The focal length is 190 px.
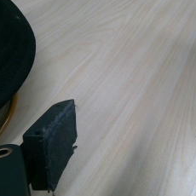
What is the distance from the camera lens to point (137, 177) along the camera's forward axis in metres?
0.16

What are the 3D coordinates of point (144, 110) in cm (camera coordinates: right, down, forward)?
(5.2, 1.4, 20.1)

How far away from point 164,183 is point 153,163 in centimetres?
1.9

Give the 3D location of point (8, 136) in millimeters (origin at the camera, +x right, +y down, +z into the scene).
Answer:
(-83, 36, 185)

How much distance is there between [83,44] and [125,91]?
105mm

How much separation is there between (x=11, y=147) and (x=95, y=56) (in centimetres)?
20.3

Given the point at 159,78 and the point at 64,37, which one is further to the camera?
the point at 64,37

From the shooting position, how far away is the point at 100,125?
19.1cm

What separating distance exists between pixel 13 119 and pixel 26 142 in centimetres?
13.8

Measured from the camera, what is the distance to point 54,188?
7.7 centimetres

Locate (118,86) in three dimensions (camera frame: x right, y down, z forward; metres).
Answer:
(0.026, -0.014, 0.224)

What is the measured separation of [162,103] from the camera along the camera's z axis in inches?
8.15

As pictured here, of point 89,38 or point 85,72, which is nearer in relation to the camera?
point 85,72

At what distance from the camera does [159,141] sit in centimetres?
17.8

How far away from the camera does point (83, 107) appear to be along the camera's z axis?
20.5cm

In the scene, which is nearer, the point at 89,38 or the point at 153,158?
the point at 153,158

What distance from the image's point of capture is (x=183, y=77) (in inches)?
9.16

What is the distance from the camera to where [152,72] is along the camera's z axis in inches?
9.44

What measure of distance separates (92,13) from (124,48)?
0.368 feet

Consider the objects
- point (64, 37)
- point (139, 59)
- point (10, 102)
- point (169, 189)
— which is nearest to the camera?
point (169, 189)

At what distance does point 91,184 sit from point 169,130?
93 mm

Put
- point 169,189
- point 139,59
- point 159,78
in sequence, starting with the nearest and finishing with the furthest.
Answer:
point 169,189 → point 159,78 → point 139,59

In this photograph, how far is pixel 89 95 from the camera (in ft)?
0.71
